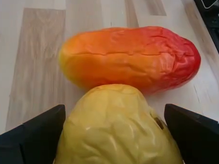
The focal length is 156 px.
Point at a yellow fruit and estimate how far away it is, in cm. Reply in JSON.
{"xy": [116, 125], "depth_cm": 7.4}
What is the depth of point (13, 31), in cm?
14.6
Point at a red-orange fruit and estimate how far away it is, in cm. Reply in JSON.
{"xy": [133, 56], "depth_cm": 10.0}
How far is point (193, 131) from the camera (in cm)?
7.9
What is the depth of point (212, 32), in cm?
18.6
